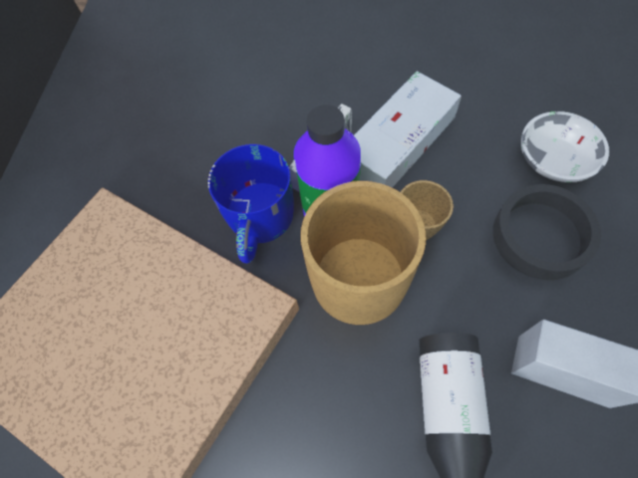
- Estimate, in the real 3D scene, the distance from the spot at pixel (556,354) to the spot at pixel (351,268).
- 19cm
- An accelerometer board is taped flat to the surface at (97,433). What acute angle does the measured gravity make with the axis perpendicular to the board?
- 0 degrees
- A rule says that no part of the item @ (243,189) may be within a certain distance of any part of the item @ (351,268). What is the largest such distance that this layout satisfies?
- 4cm
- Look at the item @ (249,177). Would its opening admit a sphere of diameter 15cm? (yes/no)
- No
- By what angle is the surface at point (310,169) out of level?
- 61 degrees
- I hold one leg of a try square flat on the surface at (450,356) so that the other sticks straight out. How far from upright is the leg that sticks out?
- 12 degrees
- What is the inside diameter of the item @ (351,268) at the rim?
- 9cm
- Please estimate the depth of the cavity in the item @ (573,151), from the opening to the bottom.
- 2cm
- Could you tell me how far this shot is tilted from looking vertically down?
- 25 degrees
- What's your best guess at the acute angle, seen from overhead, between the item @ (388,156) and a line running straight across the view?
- 50 degrees
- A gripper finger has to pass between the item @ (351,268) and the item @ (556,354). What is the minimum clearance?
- 11cm
